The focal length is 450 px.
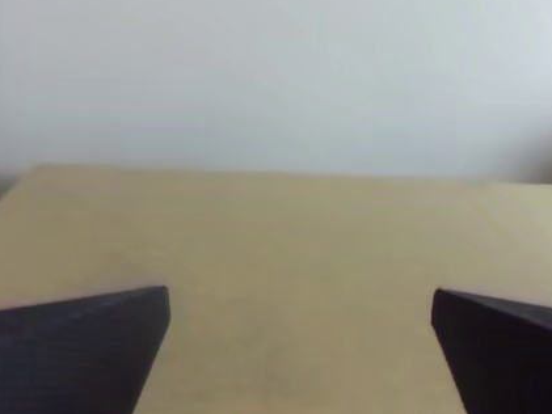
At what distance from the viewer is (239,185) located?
0.533 metres

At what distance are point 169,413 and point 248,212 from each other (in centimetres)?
26.2

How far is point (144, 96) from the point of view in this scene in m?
0.637

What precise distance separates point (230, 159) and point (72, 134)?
0.254m

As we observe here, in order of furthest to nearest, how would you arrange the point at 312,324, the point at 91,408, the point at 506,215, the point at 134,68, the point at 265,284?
1. the point at 134,68
2. the point at 506,215
3. the point at 265,284
4. the point at 312,324
5. the point at 91,408

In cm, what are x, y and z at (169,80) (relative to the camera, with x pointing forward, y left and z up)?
(62.9, 15.6, 18.2)

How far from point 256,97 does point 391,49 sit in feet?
0.703

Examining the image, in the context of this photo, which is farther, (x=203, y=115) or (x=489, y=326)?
(x=203, y=115)

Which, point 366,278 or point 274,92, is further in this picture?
point 274,92

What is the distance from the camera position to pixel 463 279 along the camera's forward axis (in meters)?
0.367

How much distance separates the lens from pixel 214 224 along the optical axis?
1.435 feet

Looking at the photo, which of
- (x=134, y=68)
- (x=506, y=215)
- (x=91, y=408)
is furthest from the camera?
(x=134, y=68)

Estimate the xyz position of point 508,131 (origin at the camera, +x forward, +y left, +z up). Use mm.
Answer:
(698, -398, 127)

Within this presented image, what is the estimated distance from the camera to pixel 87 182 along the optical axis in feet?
1.674

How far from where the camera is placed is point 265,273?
0.365 m

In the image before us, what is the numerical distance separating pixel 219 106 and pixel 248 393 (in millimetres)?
483

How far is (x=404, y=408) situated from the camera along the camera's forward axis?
0.239 m

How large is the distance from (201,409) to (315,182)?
0.361 meters

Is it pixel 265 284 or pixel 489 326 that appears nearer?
pixel 489 326

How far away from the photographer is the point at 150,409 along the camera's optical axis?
23.0 cm

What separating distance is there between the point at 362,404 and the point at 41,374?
0.725 feet

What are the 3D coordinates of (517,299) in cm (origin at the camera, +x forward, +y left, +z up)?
(33.9, -20.2, -8.0)

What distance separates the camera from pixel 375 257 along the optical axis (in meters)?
0.398
